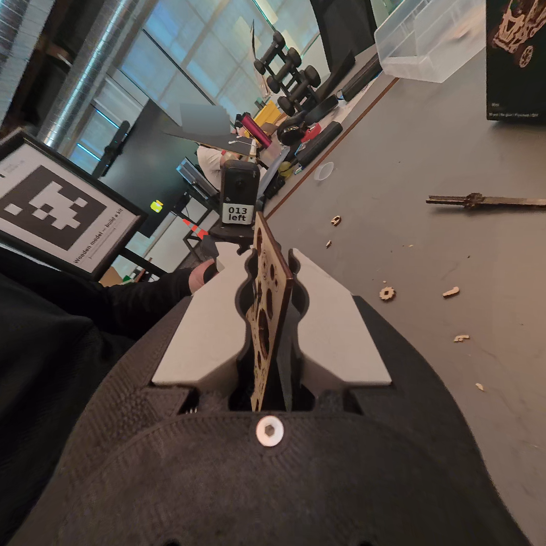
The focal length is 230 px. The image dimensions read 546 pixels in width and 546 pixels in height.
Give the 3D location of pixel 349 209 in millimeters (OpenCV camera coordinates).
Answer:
(119, -99, 355)

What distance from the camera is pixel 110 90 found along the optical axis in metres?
3.675

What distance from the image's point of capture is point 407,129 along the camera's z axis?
0.361m

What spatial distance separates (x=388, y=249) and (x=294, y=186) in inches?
16.23

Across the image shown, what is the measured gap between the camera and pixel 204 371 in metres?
0.065

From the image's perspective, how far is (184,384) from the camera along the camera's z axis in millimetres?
62

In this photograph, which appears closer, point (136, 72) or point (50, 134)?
point (50, 134)

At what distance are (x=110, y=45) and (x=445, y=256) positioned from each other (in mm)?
4994

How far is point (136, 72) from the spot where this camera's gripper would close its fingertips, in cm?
553.2

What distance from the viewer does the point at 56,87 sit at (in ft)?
11.023

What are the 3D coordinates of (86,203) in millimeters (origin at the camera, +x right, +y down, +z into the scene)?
(-483, -181, 595)

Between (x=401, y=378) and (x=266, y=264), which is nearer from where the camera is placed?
(x=401, y=378)

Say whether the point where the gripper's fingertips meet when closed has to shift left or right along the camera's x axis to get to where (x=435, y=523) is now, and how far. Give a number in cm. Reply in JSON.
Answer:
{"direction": "right", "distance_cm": 2.7}

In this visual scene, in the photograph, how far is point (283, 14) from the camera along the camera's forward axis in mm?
3816

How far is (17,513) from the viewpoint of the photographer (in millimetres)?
146

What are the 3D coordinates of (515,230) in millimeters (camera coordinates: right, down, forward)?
(182, -32, 172)

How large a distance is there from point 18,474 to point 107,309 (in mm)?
252

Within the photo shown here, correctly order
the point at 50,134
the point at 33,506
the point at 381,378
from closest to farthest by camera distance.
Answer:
the point at 381,378
the point at 33,506
the point at 50,134

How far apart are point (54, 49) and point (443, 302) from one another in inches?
205.69

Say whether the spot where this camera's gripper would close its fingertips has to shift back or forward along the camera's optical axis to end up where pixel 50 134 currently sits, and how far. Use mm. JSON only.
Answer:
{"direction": "forward", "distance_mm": 3277}

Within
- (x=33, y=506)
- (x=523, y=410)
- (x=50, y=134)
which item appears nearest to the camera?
(x=523, y=410)

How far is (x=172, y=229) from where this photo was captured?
4350 mm

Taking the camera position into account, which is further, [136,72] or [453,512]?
[136,72]

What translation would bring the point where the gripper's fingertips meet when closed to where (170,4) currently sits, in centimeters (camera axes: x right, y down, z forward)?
(-159.2, -416.6, 341.4)

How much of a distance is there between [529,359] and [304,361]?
0.150 meters

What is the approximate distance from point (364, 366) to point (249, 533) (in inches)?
1.80

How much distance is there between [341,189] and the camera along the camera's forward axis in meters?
0.412
